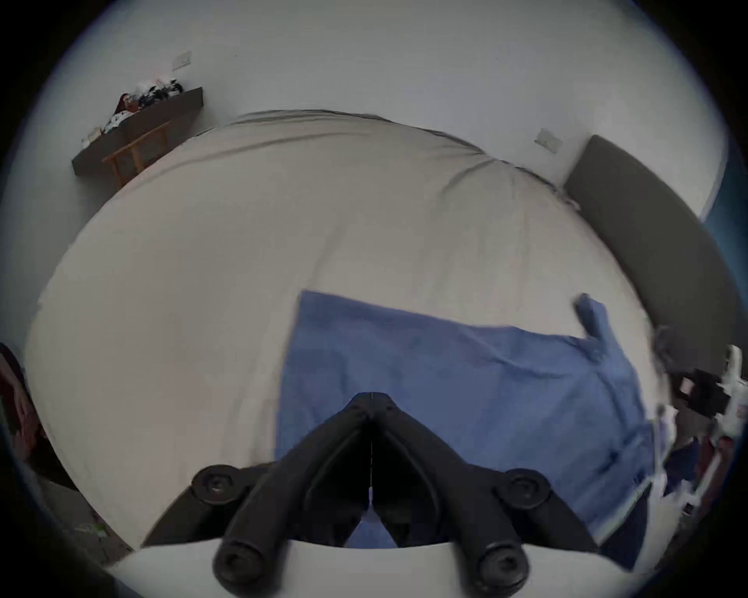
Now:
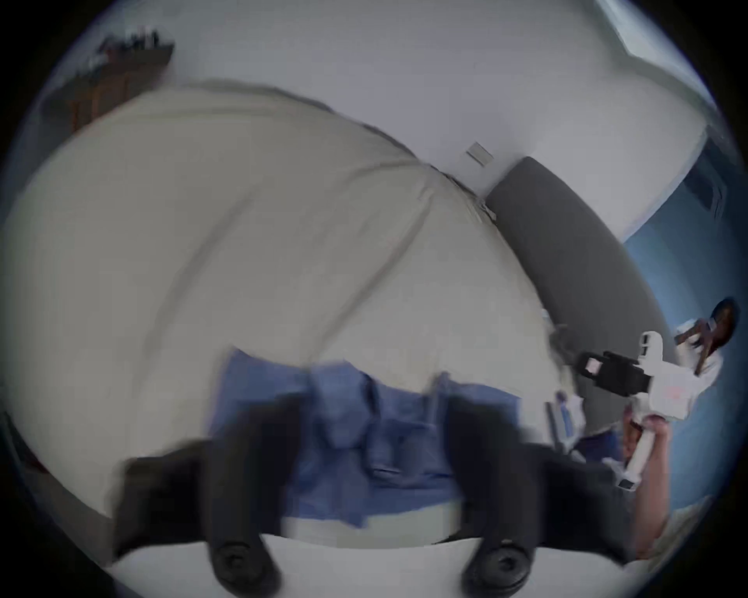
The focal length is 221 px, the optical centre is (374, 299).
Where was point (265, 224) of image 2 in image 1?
[370, 263]
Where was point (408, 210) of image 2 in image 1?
[510, 218]
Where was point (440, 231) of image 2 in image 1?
[544, 238]
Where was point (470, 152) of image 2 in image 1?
[539, 140]
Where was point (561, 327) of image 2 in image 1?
[661, 329]
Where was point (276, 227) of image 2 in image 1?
[384, 266]
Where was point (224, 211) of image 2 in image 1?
[313, 252]
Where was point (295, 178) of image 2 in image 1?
[385, 198]
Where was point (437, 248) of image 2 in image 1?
[550, 261]
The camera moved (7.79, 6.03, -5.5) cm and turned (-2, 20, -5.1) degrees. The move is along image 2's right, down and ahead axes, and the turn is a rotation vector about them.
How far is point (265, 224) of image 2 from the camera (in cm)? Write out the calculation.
Match in image 1: (370, 263)
Lens distortion: too large to triangulate
Estimated depth ≈ 31.0 cm
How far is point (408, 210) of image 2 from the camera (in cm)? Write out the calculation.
Match in image 1: (510, 218)
Lens distortion: too large to triangulate
Estimated depth ≈ 59.3 cm
